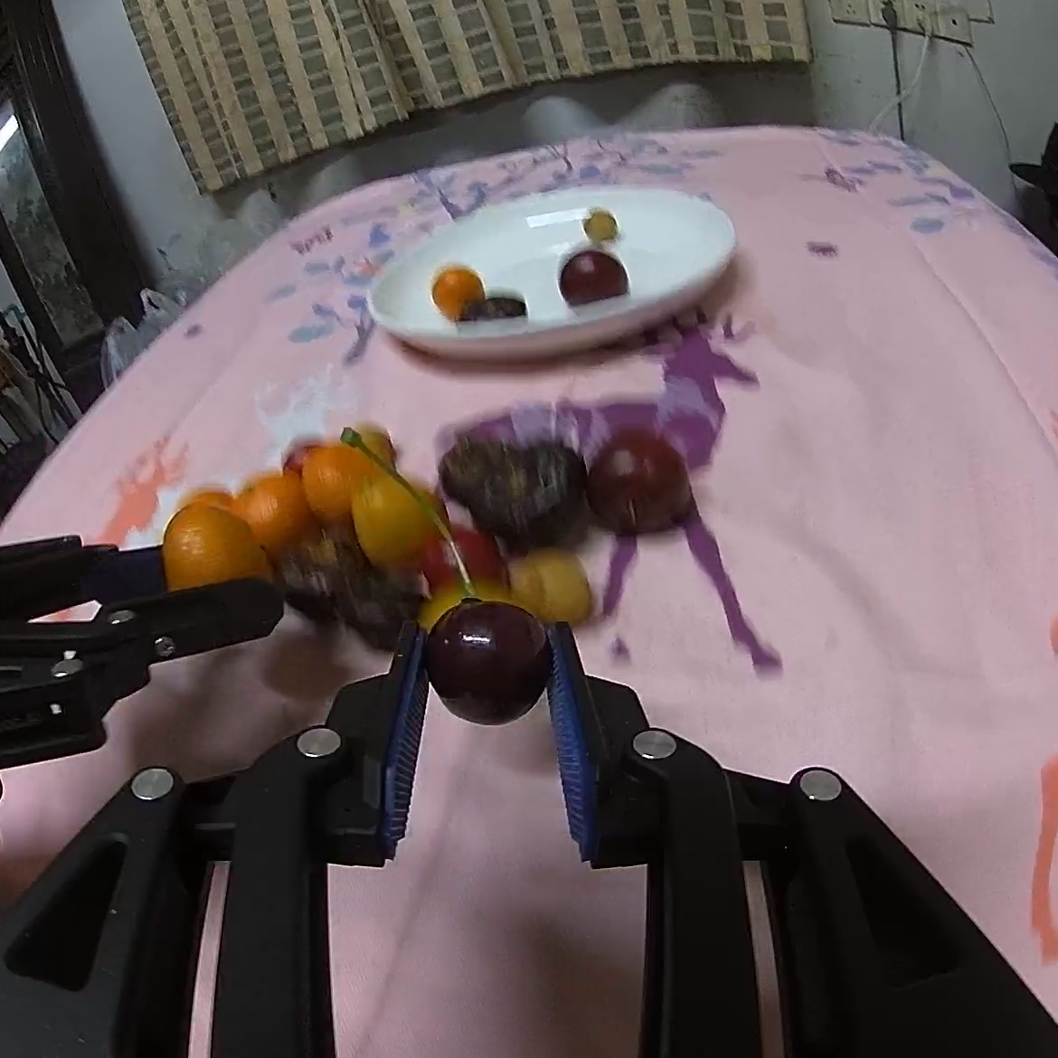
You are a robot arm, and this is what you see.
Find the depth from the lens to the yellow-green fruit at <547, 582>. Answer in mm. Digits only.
180

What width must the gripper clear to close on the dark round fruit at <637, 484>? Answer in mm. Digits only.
37

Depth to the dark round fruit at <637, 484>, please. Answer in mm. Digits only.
190

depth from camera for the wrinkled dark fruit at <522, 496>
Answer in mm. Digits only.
197

